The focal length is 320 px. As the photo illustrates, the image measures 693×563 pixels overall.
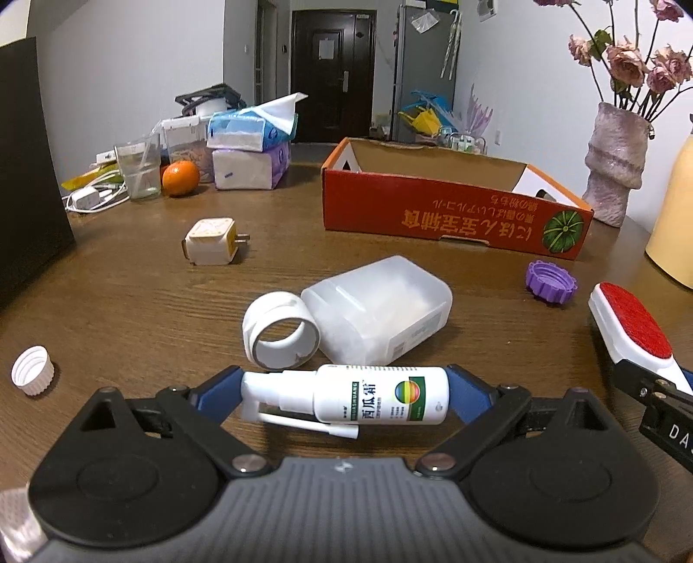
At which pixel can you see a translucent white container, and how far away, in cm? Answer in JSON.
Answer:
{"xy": [381, 321], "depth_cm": 18.3}

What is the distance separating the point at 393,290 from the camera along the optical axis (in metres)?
0.205

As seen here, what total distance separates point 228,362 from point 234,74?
3036 millimetres

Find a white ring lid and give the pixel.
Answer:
[280,336]

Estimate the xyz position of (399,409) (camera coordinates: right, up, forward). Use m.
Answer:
(0.023, -0.050, 0.128)

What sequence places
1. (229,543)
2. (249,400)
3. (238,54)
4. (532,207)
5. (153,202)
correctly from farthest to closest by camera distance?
1. (238,54)
2. (153,202)
3. (532,207)
4. (249,400)
5. (229,543)

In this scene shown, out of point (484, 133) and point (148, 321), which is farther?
point (484, 133)

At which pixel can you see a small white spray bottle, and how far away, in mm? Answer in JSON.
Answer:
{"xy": [377, 399], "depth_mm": 129}

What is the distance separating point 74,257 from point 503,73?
2.119 m

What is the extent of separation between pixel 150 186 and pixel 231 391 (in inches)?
19.37

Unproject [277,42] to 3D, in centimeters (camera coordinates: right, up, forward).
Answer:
(-86.0, 315.6, 319.3)

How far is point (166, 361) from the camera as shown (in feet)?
0.642

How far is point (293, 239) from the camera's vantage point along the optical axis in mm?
343

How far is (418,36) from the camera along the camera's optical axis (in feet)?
7.179

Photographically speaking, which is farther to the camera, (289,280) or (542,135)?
(542,135)

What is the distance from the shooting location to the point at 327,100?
406.0 cm

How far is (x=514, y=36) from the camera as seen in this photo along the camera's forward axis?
1.193 m

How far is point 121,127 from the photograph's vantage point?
2267mm

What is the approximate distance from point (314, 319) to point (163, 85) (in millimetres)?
3047

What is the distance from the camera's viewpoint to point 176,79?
2.070 metres

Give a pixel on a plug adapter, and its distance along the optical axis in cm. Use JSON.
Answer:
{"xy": [212, 247], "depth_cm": 28.5}
